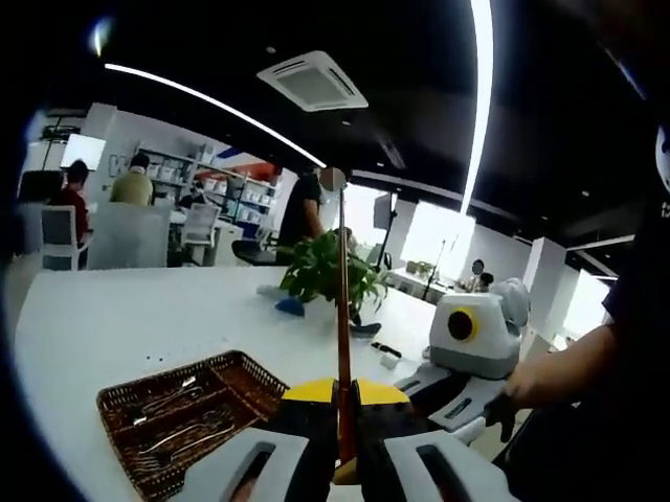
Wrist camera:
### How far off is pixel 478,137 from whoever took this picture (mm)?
I'd say 1546 mm.

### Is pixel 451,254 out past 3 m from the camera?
yep

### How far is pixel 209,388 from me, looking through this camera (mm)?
Somewhere near 318 mm.

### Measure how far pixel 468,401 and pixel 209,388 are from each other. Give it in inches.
It's about 16.7 in.

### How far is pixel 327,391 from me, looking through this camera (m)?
Estimated at 0.090 m.

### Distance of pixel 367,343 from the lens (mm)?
Depth: 785 mm.

